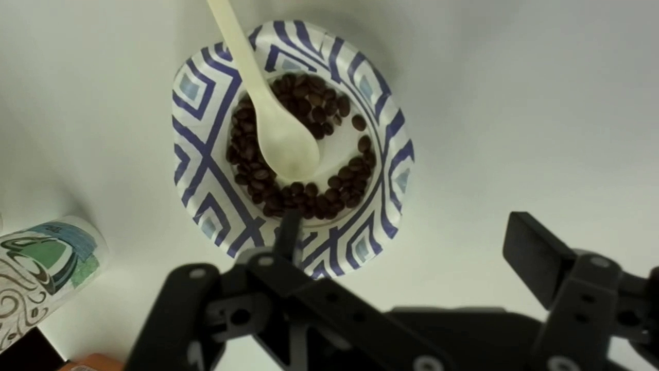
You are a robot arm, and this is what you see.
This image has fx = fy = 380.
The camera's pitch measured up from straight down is 27°.
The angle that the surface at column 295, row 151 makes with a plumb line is 63°.
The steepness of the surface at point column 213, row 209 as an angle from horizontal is 62°.
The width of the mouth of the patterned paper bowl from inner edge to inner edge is 13.4 cm.
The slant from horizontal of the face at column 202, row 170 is 65°.
